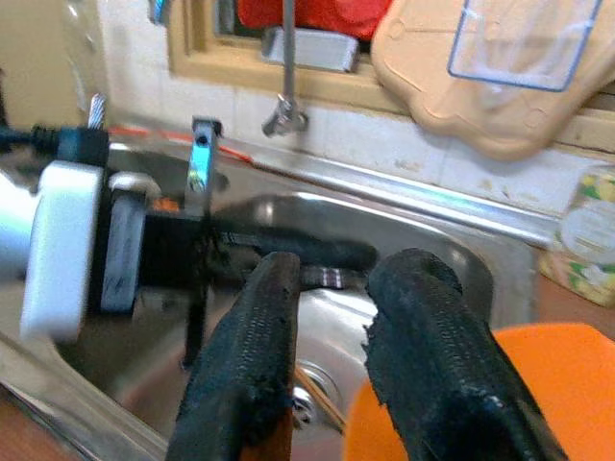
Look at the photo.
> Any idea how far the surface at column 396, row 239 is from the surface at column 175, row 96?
50.5 centimeters
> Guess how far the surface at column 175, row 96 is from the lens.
72.6 centimeters
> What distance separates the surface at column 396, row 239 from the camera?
49.3 centimeters
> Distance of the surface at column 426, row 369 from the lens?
6.5 centimeters
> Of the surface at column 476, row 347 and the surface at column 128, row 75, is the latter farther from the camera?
Yes
